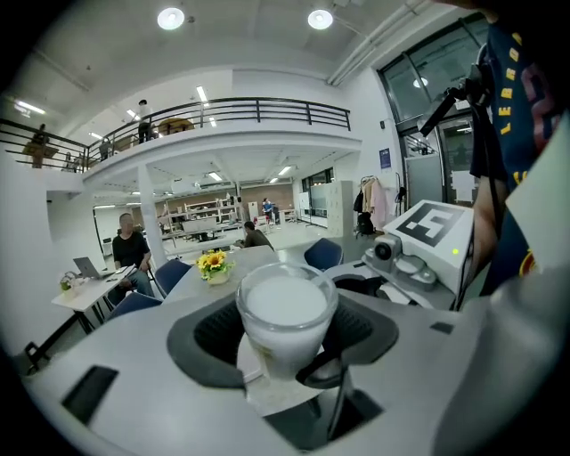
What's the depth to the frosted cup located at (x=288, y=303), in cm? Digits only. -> 7.2
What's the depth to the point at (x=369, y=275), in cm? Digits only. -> 11.8
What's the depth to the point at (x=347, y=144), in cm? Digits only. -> 309.9
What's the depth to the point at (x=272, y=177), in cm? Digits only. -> 533.0
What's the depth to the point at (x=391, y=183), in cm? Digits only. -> 243.9
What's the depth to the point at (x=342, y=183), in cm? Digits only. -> 372.3
